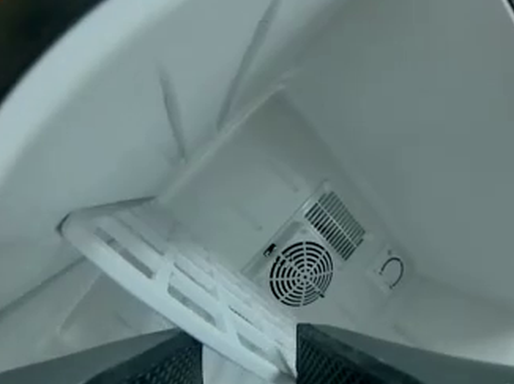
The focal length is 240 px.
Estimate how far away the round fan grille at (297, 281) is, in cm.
28.5
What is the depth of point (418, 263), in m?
0.31
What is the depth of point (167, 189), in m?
0.23
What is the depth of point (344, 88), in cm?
18.5
